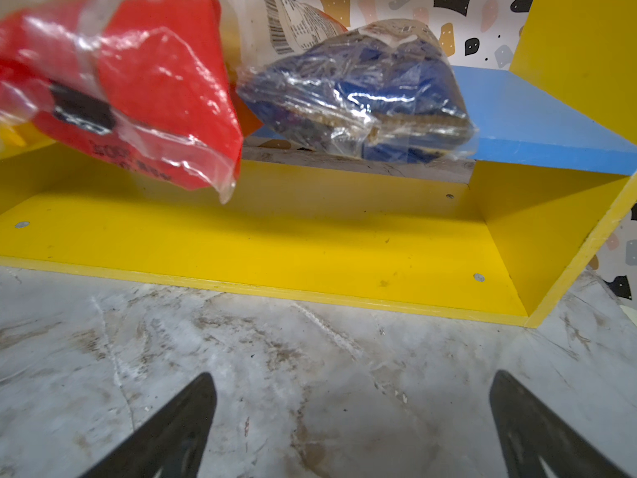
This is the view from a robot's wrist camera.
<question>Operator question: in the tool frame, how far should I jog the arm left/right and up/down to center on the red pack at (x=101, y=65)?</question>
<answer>You'd move 3 inches left and 4 inches up.</answer>
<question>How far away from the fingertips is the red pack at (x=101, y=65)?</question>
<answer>I'd put it at 4 inches.</answer>
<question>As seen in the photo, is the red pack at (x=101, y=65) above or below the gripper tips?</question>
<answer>In the photo, the red pack at (x=101, y=65) is above the gripper tips.</answer>
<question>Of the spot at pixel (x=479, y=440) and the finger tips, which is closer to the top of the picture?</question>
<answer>The finger tips are closer to the top edge than the spot at pixel (x=479, y=440).</answer>
